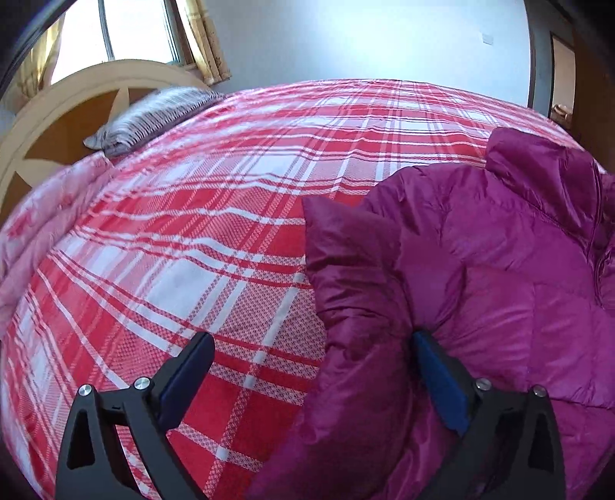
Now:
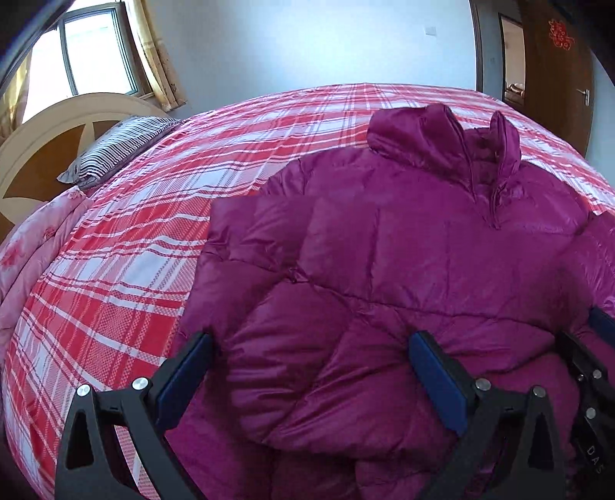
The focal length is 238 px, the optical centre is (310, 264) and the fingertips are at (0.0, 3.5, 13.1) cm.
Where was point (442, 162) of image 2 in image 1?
[575, 218]
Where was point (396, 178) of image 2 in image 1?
[534, 228]
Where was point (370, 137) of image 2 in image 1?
[495, 159]
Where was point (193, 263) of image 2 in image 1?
[260, 293]
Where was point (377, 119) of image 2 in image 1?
[509, 141]
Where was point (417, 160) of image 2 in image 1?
[545, 204]
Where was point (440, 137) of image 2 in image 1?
[578, 189]
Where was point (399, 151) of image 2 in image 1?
[528, 187]
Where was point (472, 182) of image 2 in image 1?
[590, 245]
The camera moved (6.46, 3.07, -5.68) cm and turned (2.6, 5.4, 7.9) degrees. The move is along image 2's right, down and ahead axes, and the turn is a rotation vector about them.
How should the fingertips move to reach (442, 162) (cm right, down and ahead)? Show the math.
Same point in image 1: (575, 218)
Lens distortion: too large to triangulate
Estimated depth ≈ 15.7 cm
Right of the camera ≈ 10.7 cm
Down from the camera ≈ -8.3 cm
From the fingertips = (right, down, depth) - fingertips = (10.7, -8.3, 15.7) - (0.0, 3.5, 13.1) = (10.7, -11.8, 2.6) cm
Between the fingers? no
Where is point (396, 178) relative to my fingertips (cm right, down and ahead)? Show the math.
Same point in image 1: (534, 228)
Lens distortion: too large to triangulate
Estimated depth ≈ 17.3 cm
Right of the camera ≈ 7.0 cm
Down from the camera ≈ -6.9 cm
From the fingertips = (right, down, depth) - fingertips = (7.0, -6.9, 17.3) - (0.0, 3.5, 13.1) = (7.0, -10.4, 4.2) cm
Between the fingers? no
